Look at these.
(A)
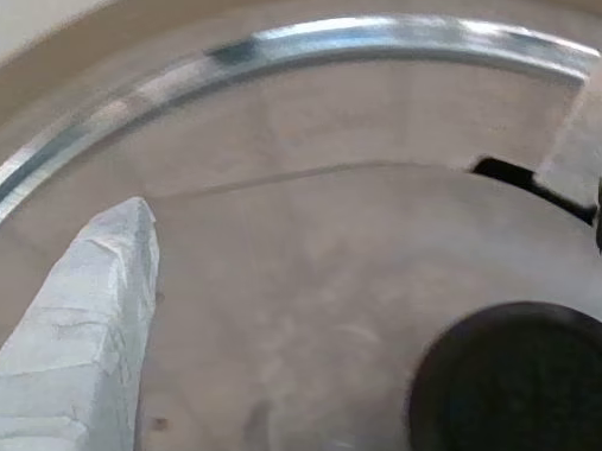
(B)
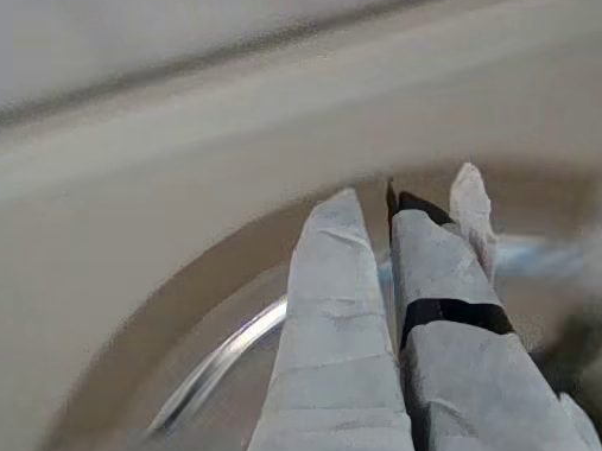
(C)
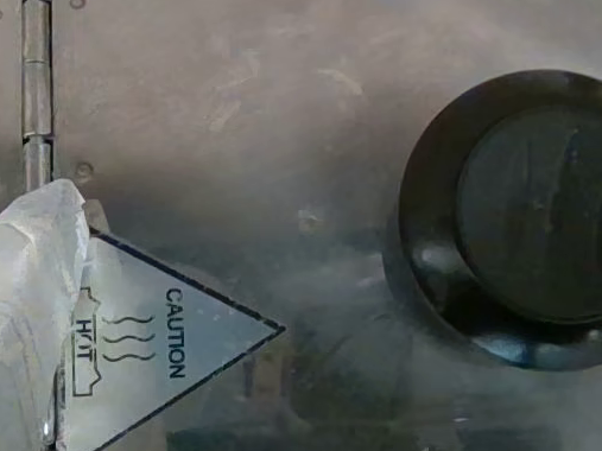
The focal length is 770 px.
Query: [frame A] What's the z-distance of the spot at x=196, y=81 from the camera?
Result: 7.8 inches
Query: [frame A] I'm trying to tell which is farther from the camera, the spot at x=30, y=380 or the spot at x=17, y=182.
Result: the spot at x=17, y=182
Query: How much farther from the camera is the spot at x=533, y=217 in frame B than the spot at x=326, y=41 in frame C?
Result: 5.4 inches
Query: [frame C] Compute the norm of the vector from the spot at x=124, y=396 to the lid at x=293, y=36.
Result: 2.6 inches
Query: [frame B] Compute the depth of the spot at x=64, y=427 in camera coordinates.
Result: 10.3 inches
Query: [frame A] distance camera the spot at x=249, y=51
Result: 7.9 inches
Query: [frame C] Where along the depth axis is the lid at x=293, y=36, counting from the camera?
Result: 5.3 inches
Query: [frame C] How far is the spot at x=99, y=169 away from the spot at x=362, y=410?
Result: 2.4 inches
